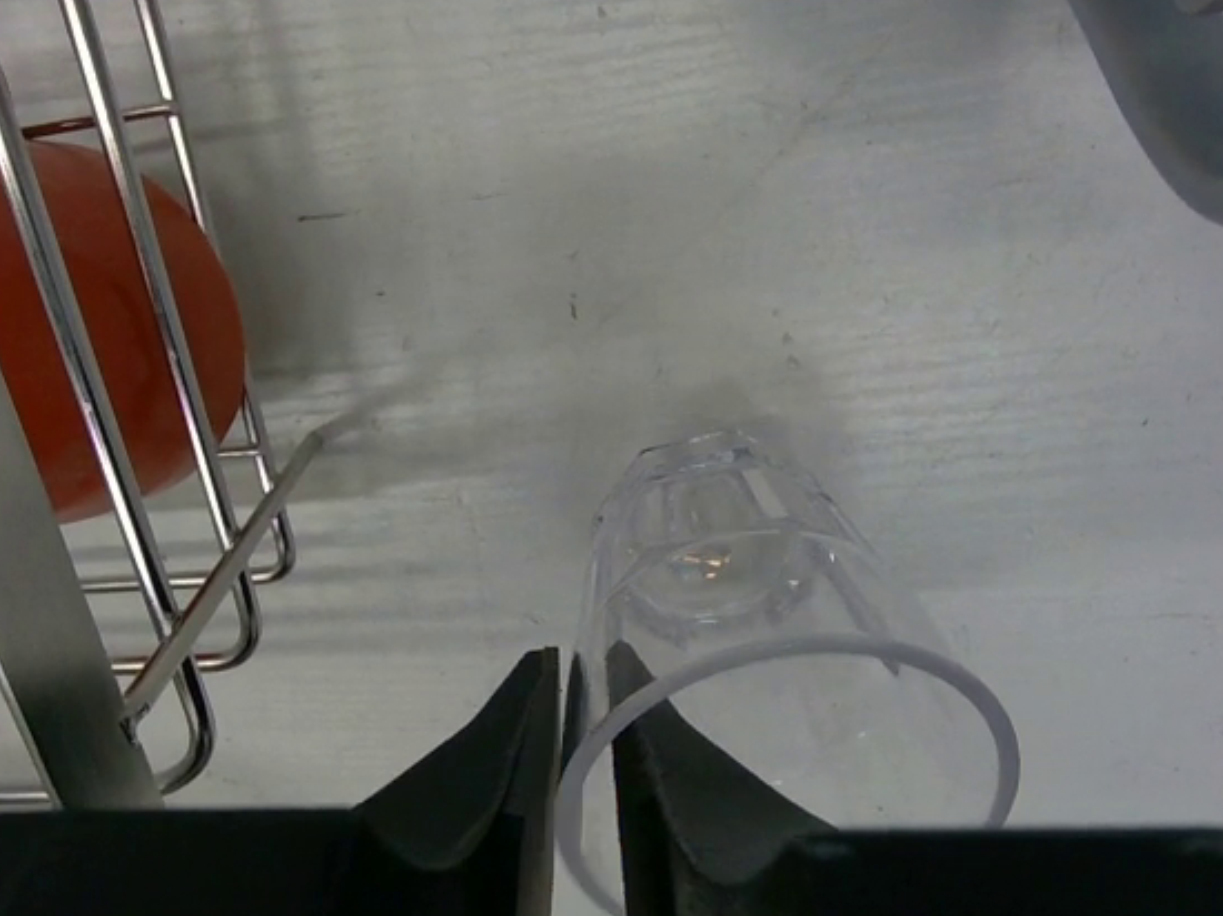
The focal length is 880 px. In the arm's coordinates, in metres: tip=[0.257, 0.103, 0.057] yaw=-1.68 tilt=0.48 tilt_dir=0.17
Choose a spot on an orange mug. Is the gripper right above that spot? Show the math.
Orange mug: at (78, 190)
Where the gripper would land: (615, 525)
Gap right in the image ≈ -0.077 m
Gap up in the image ≈ 0.071 m
Image right, in the arm's axes = (cos(yaw), sin(yaw)) = (cos(-1.68), sin(-1.68)) = (-0.109, -0.994)
Image up, in the arm's axes = (-sin(yaw), cos(yaw)) = (0.994, -0.109)
Move = gap right · image right + gap up · image up = -0.077 · (-0.109, -0.994) + 0.071 · (0.994, -0.109) = (0.079, 0.069) m
New position = tip + move = (0.257, 0.103) + (0.079, 0.069) = (0.336, 0.172) m
Length of the move = √(0.079² + 0.069²) = 0.105 m
Lined up (within 0.02 m)? 0.105 ≥ 0.02, so no
